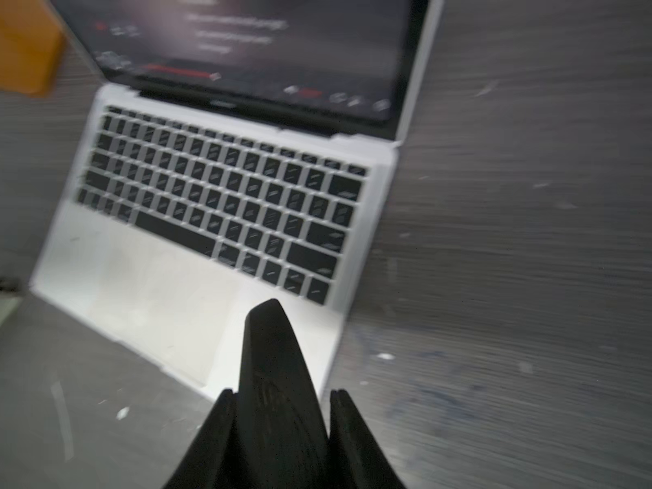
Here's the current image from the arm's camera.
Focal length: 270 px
Operator: What's the distance from my viewpoint to the spot at column 230, row 59, in inches? Digits only.
Robot: 7.6
Operator: What's the distance from my viewpoint to the spot at column 432, row 253, in inches? Digits only.
Robot: 7.9
Operator: What's the distance from my viewpoint to the spot at column 408, row 221, in inches? Digits only.
Robot: 8.1
Operator: What's the distance from my viewpoint to the spot at column 307, row 175, in inches? Digits only.
Robot: 8.6
